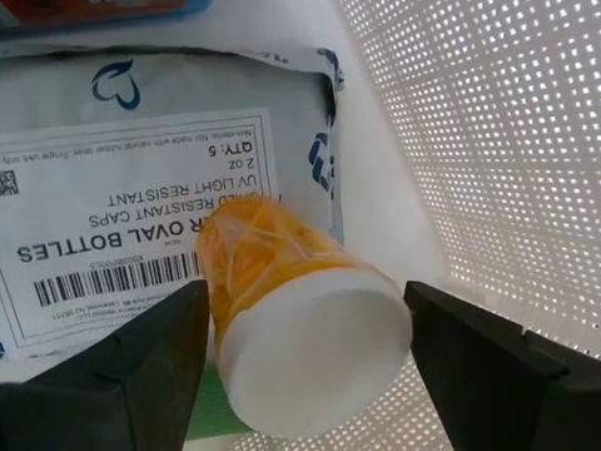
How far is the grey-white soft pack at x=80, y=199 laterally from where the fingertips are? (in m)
0.072 metres left
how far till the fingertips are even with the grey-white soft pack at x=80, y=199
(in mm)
About 28 millimetres
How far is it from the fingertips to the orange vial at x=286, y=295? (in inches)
About 1.1 inches
